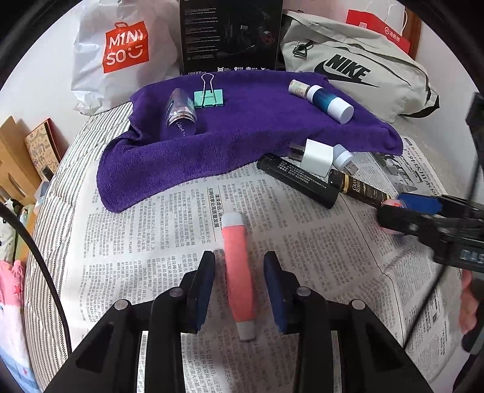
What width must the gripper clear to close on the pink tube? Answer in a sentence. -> It measures about 16 millimeters.
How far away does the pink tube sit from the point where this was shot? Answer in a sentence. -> It's roughly 109 millimeters from the lens.
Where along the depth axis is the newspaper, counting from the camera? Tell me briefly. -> Somewhere near 130 millimeters.
